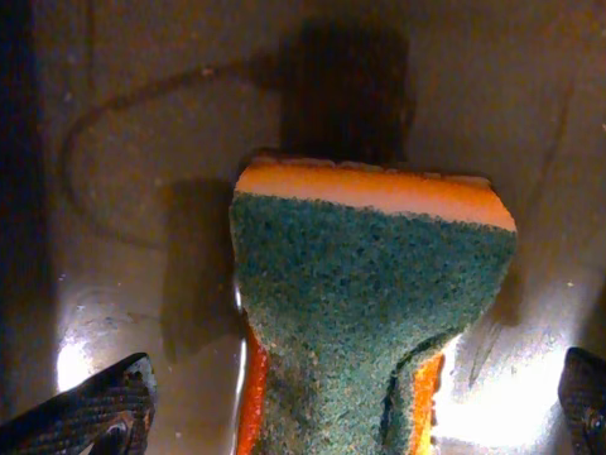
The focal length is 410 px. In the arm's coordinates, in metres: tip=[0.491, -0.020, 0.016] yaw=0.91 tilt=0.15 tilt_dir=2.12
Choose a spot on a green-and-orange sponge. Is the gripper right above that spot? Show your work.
Green-and-orange sponge: at (373, 291)
Spot straight below the gripper: (357, 373)
Error right in the picture ≈ 0.002 m
Error up in the picture ≈ 0.025 m
Picture right, in the arm's axes = (cos(yaw), sin(yaw)) = (cos(0.91), sin(0.91)) = (0.614, 0.790)
Picture up, in the arm's axes = (-sin(yaw), cos(yaw)) = (-0.790, 0.614)
Move = error right · picture right + error up · picture up = 0.002 · (0.614, 0.790) + 0.025 · (-0.790, 0.614) = (-0.019, 0.017) m
New position = tip + move = (0.491, -0.020) + (-0.019, 0.017) = (0.472, -0.003) m
Length of the move = √((-0.019)² + 0.017²) = 0.025 m
Lined up (within 0.02 m)? 0.025 ≥ 0.02, so no
